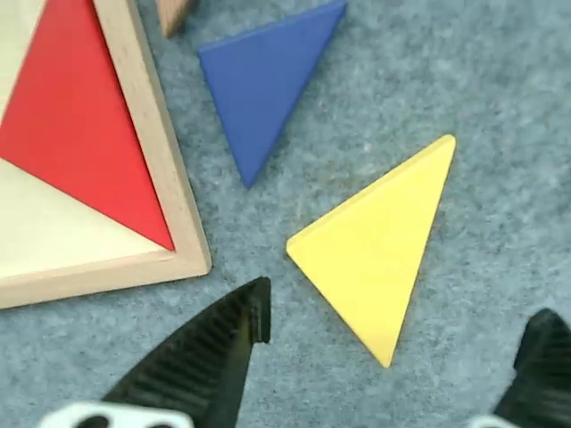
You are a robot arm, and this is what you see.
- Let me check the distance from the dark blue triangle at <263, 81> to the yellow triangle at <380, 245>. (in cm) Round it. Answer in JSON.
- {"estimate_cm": 7}
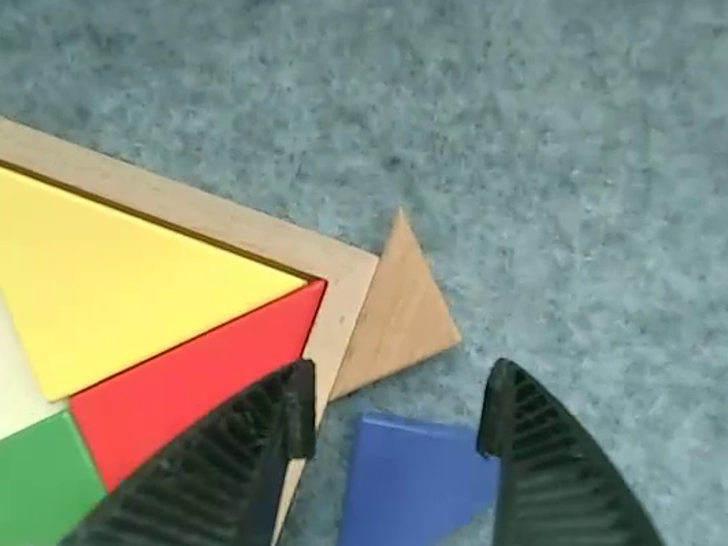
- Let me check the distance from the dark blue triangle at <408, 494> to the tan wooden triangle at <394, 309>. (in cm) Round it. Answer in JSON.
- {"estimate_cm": 4}
